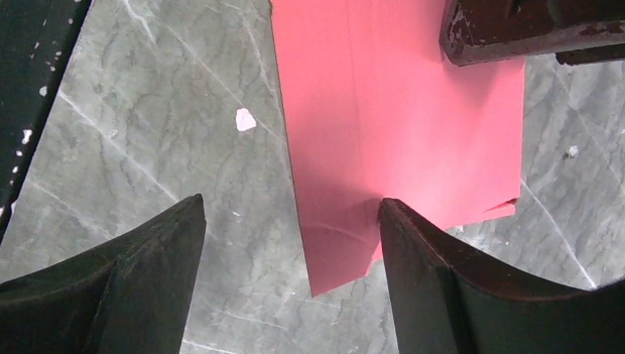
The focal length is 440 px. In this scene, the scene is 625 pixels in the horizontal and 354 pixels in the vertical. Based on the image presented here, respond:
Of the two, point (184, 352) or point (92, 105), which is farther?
point (184, 352)

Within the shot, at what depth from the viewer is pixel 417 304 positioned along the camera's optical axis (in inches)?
3.97

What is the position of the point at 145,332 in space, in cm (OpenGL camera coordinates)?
(-3.7, -3.4, -9.9)

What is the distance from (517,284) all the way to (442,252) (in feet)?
0.073

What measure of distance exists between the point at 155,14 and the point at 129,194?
3.05 inches

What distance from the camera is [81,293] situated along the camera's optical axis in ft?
0.236

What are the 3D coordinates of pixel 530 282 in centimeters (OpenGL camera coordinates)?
(3.7, -1.8, -7.5)

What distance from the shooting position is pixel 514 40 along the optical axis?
108mm

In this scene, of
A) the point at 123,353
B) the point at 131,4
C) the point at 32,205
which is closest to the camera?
the point at 123,353

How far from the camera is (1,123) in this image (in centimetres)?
17.3

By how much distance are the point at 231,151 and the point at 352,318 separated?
11.0 cm

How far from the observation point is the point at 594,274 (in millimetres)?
245

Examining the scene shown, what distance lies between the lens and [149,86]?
0.177m

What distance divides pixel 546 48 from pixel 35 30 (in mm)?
175

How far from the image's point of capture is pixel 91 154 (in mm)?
183

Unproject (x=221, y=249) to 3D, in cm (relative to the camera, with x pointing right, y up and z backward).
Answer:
(-4.3, -3.4, -20.8)

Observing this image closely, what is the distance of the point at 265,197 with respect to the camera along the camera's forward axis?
0.661 feet

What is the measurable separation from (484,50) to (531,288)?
0.249 feet

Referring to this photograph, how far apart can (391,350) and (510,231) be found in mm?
90

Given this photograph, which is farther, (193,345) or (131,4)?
(193,345)

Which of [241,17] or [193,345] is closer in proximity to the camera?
[241,17]

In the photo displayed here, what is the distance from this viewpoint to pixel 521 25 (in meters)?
0.105

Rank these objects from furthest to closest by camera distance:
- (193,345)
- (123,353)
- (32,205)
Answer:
(193,345)
(32,205)
(123,353)
